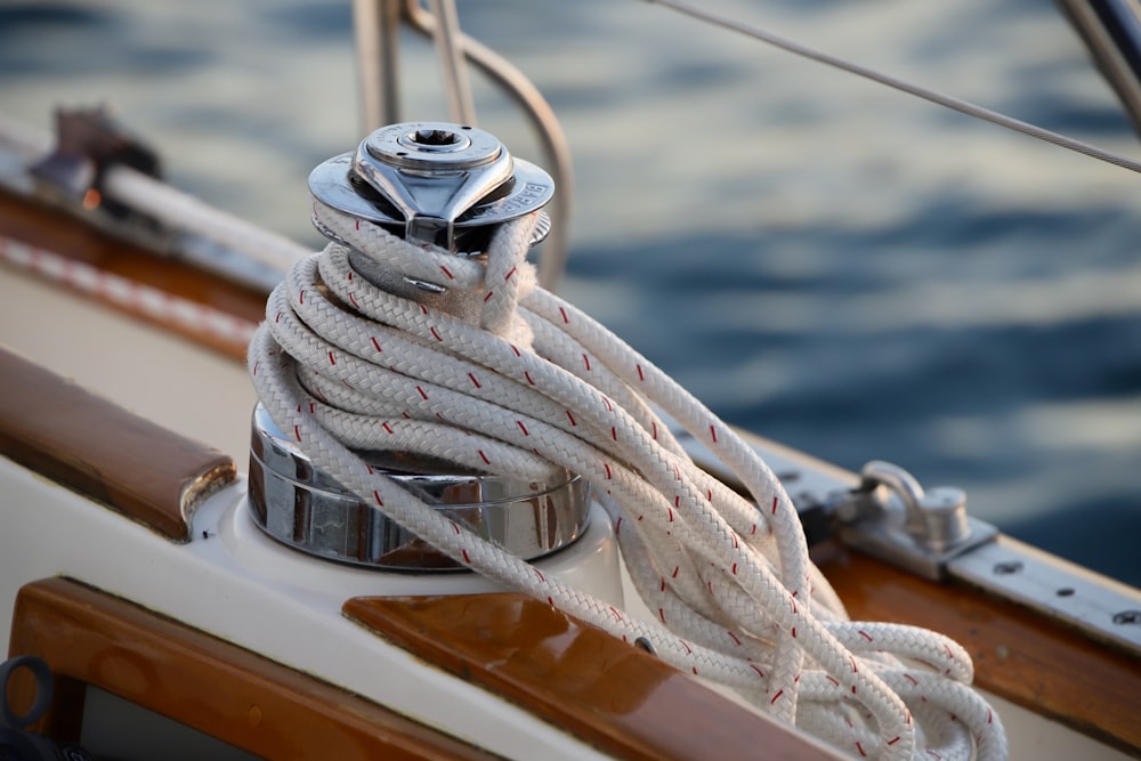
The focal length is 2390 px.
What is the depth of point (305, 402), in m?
0.98
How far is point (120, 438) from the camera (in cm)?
103.1
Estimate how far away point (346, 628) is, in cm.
94.3
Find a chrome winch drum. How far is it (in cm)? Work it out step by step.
Position in the image: (447, 218)
Edge pixels: (399, 567), (437, 122)
Apparent size = √((437 - 399)² + (567 - 122)²) = 447 px
True size ≈ 18.0 cm
Distance from the camera = focal length × true size / apparent size = 2390 × 18.0 / 447 = 96.2 cm
